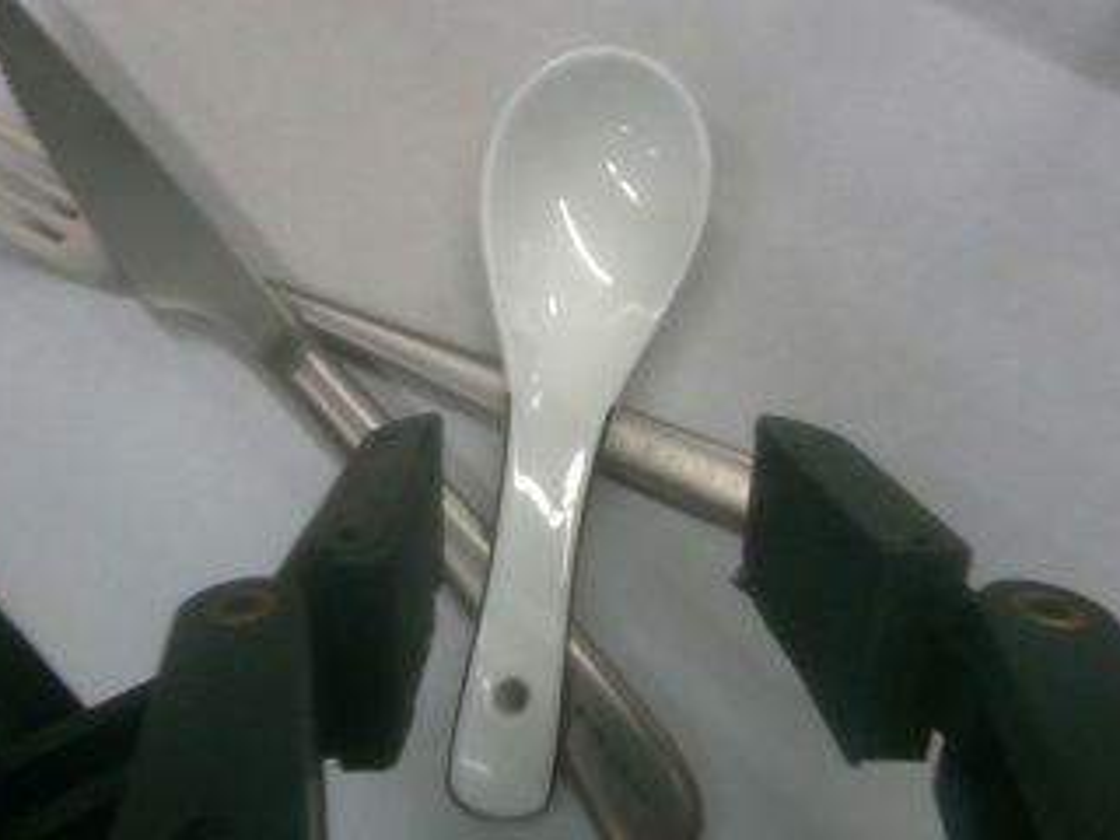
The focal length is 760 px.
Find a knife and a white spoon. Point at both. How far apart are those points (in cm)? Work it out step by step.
Knife: pixel (176, 257), depth ≈ 15.9 cm
White spoon: pixel (596, 155), depth ≈ 15.1 cm
Gap in the image plane ≈ 8.9 cm
Depth gap = 15.9 - 15.1 = 0.8 cm
Straight-line distance = sqrt(gap in the image plane^2 + depth gap^2) = sqrt(8.9^2 + 0.8^2) = 8.9 cm
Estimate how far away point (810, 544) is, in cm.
8.5
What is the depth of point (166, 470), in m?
0.151
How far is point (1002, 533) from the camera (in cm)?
13.3
